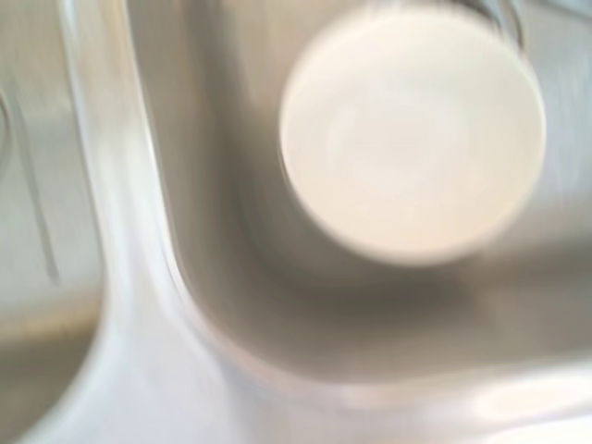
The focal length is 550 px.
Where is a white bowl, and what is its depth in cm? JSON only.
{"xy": [411, 138], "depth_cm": 33.7}
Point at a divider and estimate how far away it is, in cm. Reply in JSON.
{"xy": [129, 277], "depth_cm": 22.5}
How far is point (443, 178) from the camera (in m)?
0.337
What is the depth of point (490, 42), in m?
0.328
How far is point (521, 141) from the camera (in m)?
0.333
